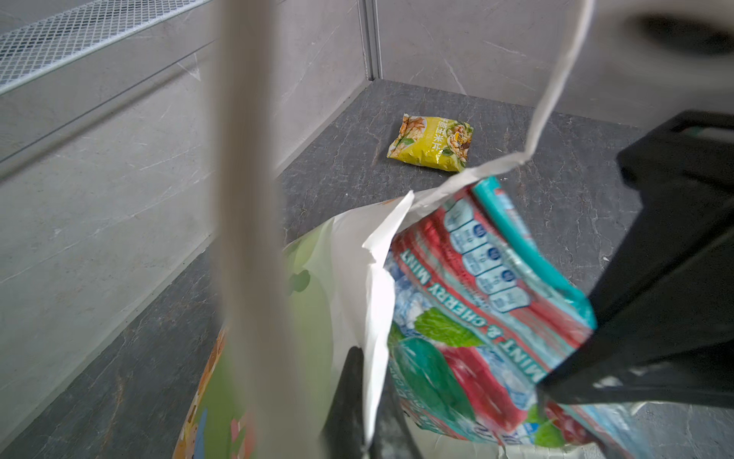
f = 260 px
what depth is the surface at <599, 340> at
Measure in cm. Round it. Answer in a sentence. The z-distance from the camera to the surface at <599, 340> is 8 centimetres.
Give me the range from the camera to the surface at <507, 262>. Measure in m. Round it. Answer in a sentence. In this image, the depth of the surface at <507, 262> is roughly 0.09 metres.
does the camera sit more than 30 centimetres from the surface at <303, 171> Yes.
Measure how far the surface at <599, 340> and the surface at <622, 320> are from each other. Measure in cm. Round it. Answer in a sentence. Taking depth into account, the surface at <599, 340> and the surface at <622, 320> are 1 centimetre apart.
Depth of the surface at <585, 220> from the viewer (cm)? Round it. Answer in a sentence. The surface at <585, 220> lies at roughly 39 centimetres from the camera.
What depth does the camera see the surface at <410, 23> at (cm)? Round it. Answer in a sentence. The surface at <410, 23> appears at a camera distance of 63 centimetres.
